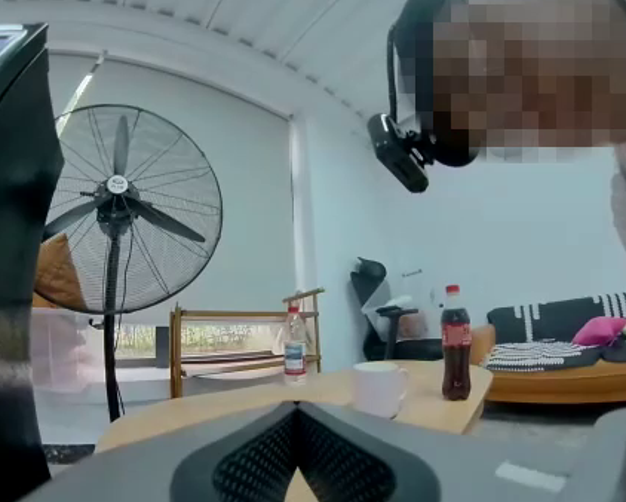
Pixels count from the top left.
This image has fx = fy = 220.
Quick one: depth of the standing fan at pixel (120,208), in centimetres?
Around 57.3 centimetres.
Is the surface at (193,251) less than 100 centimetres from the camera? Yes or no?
Yes.
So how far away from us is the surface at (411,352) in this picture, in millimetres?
Around 1265 millimetres.
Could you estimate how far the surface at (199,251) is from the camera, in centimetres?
Around 73.4 centimetres.
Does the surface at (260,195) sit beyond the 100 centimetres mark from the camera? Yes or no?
Yes.
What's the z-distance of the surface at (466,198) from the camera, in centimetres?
Around 181.9 centimetres.
